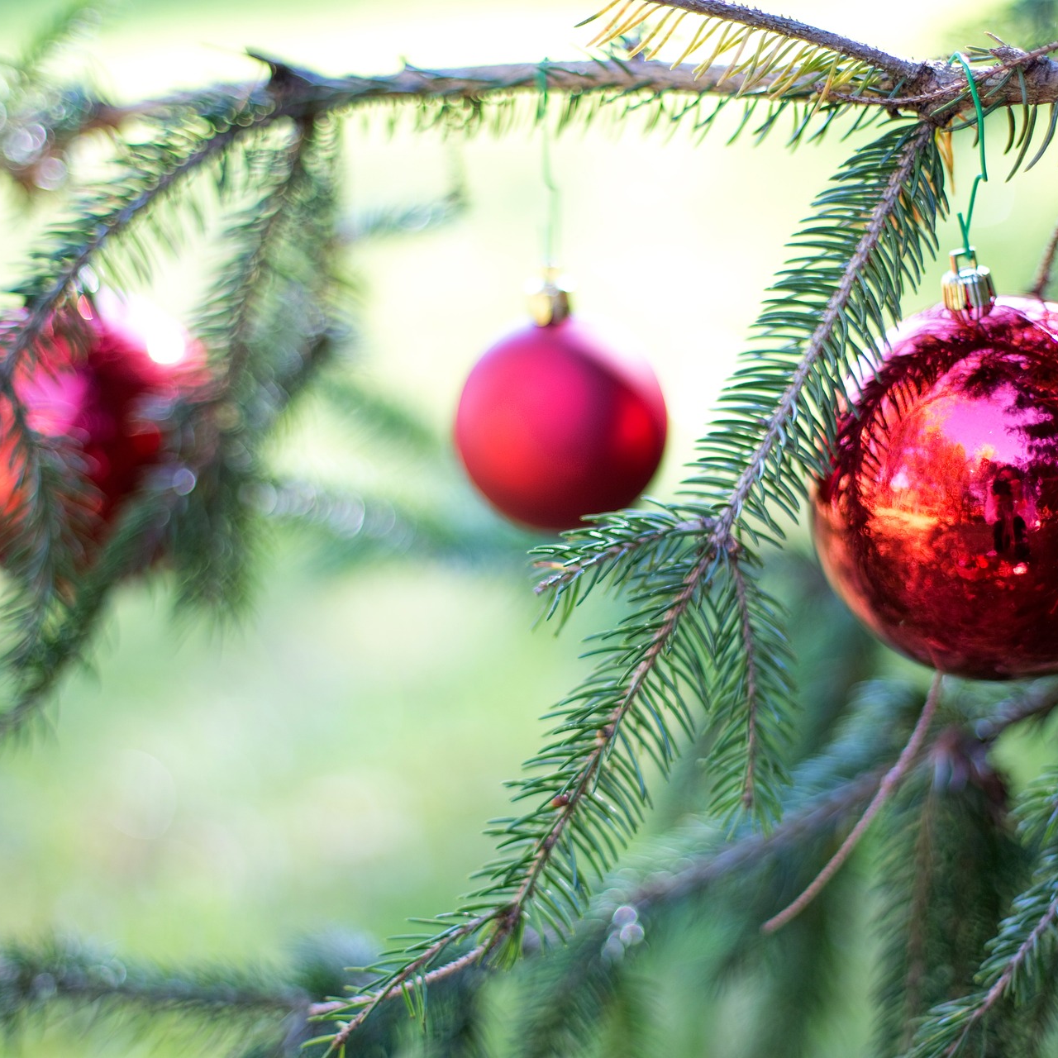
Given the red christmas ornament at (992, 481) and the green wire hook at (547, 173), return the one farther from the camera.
The green wire hook is more distant.

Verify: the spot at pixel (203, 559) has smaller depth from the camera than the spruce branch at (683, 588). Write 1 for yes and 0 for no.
0

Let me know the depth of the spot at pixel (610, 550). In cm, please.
The camera is 35.8cm from the spot at pixel (610, 550).

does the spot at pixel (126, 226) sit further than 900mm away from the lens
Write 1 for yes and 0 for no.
0

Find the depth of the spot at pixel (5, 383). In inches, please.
16.3in or so.

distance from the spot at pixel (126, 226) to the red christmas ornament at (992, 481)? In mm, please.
Roughly 213mm.

